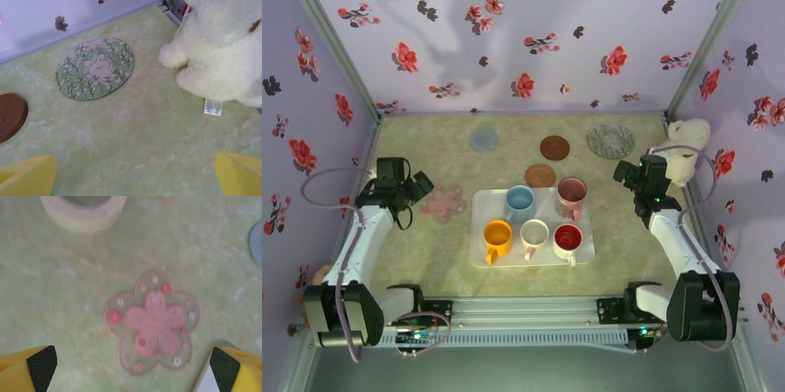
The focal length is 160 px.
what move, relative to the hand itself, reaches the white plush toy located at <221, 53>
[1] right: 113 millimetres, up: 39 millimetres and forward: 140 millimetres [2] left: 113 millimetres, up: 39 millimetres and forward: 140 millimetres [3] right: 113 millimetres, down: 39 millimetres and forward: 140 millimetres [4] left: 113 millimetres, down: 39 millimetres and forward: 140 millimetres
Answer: 1
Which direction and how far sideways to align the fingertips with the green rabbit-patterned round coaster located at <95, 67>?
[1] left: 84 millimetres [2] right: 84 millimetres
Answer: 1
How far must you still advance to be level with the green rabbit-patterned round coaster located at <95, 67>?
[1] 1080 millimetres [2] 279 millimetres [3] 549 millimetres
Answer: 2
